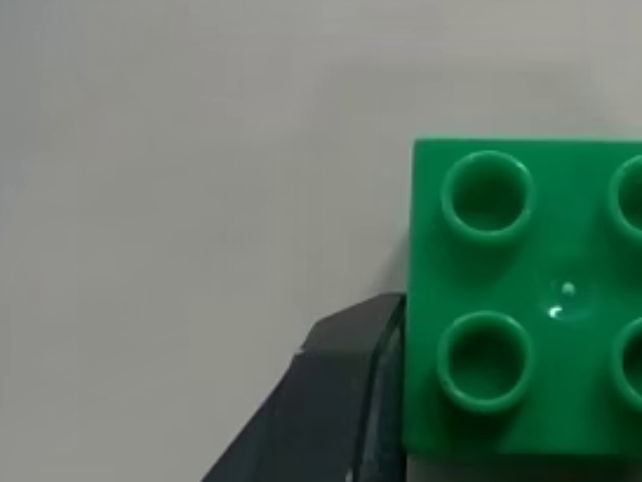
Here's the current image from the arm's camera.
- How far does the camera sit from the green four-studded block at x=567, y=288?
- 3.4 inches
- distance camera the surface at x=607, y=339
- 3.4 inches
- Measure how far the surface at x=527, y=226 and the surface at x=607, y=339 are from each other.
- 0.5 inches
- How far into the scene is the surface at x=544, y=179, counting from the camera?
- 3.6 inches
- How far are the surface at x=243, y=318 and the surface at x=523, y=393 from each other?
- 1.4 inches
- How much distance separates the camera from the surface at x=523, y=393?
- 3.3 inches
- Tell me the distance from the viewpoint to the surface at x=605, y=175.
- 3.5 inches
